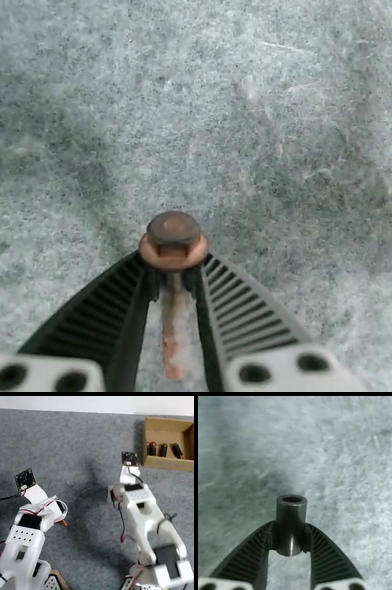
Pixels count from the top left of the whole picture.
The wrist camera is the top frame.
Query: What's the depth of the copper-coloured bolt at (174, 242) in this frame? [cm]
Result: roughly 11.2 cm
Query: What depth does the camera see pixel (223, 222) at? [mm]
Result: roughly 185 mm
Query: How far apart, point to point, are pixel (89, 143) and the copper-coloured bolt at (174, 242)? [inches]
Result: roughly 3.1 in
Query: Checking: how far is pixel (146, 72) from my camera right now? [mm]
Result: roughly 176 mm
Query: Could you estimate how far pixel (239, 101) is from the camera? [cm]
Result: roughly 19.1 cm
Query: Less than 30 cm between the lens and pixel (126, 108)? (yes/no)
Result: yes
